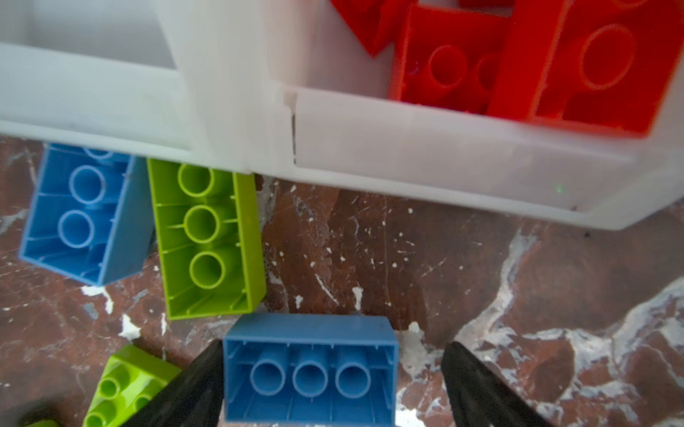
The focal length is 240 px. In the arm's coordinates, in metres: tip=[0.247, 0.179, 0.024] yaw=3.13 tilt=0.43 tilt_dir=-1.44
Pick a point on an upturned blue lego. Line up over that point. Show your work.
Upturned blue lego: pixel (309, 369)
Where the gripper would land: (330, 352)
Gap right in the picture ≈ -0.008 m
Gap up in the picture ≈ -0.006 m
Picture right, in the arm's axes = (cos(yaw), sin(yaw)) = (cos(3.13), sin(3.13)) = (-1.000, 0.012)
Picture up, in the arm's axes = (-sin(yaw), cos(yaw)) = (-0.012, -1.000)
Move = gap right × picture right + gap up × picture up = -0.008 × (-1.000, 0.012) + (-0.006) × (-0.012, -1.000) = (0.008, 0.006) m
Target = tip + move = (0.247, 0.179) + (0.008, 0.006) = (0.255, 0.185) m
Distance to move = √(0.008² + 0.006²) = 0.010 m
Lined up to begin with (within 0.02 m)? 0.010 < 0.02, so yes
